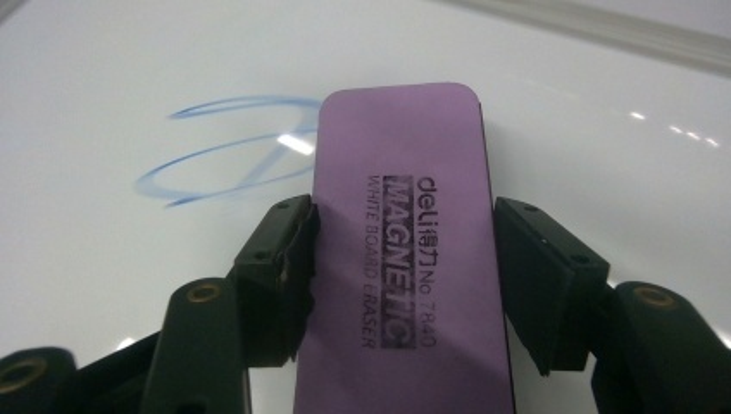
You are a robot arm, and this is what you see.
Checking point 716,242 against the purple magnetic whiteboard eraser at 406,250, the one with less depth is the purple magnetic whiteboard eraser at 406,250.
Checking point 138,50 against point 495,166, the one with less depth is point 495,166.
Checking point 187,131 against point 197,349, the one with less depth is point 197,349.
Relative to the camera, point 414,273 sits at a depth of 8 cm.
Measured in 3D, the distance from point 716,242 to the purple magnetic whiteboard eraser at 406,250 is 11 cm.
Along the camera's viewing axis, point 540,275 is 7 cm out.
